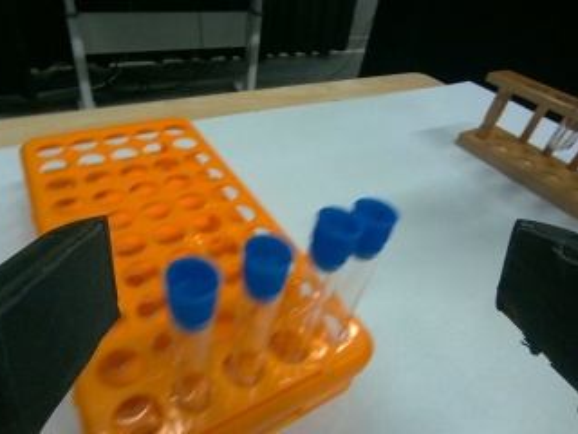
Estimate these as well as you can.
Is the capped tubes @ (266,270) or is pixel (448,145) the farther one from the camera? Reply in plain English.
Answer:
Pixel (448,145) is deeper.
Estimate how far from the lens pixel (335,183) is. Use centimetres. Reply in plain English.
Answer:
I'd estimate 36.9 cm.
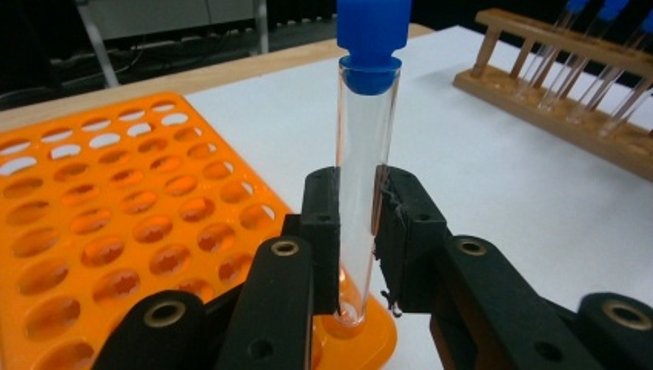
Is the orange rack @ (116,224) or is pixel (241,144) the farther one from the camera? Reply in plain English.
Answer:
Pixel (241,144) is deeper.
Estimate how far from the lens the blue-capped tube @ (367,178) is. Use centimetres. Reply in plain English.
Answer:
I'd estimate 7.6 cm.
